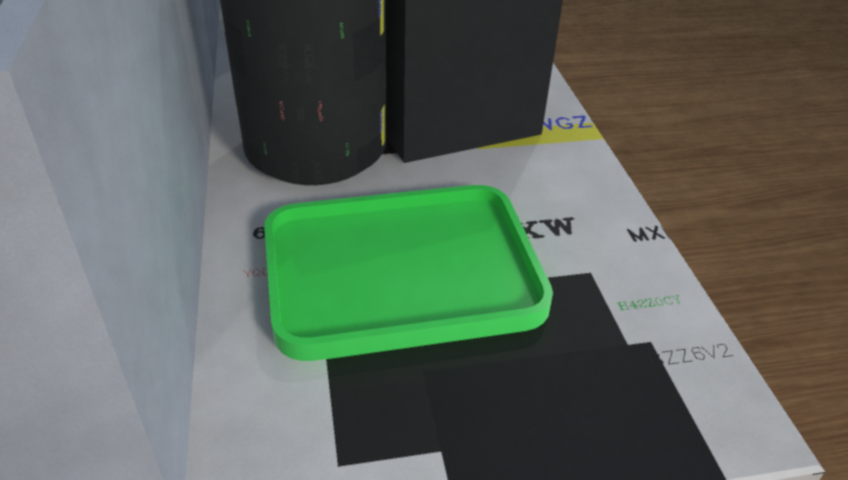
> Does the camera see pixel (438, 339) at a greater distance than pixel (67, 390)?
Yes.
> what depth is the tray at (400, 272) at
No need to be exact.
34 cm.
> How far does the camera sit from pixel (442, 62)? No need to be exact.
38 cm.
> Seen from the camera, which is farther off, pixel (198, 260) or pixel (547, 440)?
Pixel (198, 260).
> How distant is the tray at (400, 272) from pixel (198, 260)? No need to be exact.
9 cm.
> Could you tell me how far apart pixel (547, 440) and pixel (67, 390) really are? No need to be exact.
17 cm.
